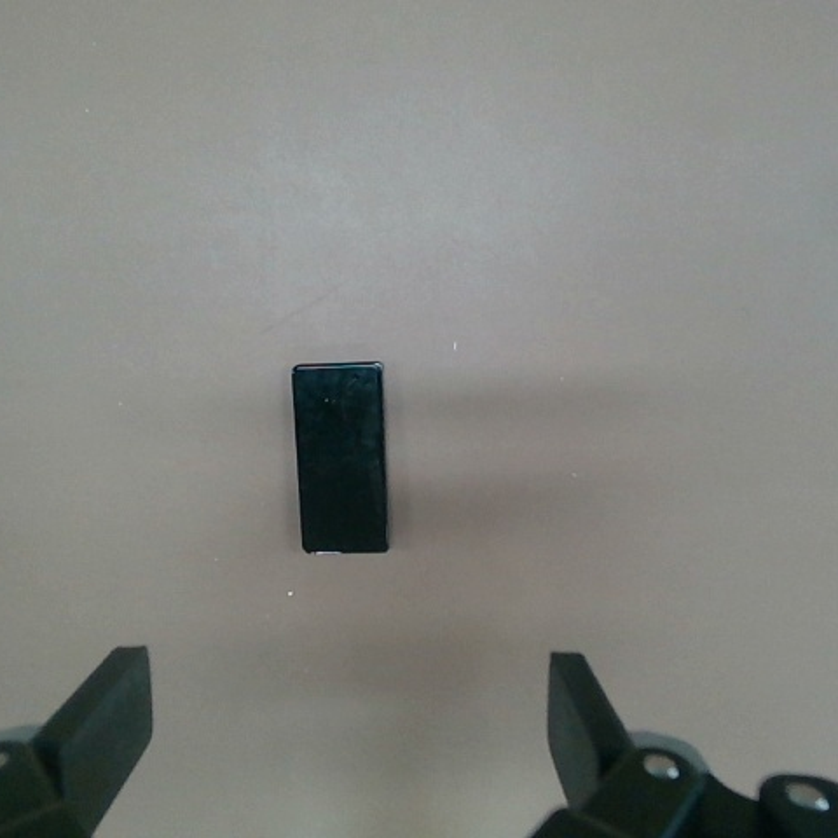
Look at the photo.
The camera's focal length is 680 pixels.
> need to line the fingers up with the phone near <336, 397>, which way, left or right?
left
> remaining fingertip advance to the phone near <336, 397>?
14.9 inches
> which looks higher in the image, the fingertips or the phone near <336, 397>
the phone near <336, 397>
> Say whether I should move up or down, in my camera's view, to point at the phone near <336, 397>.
up
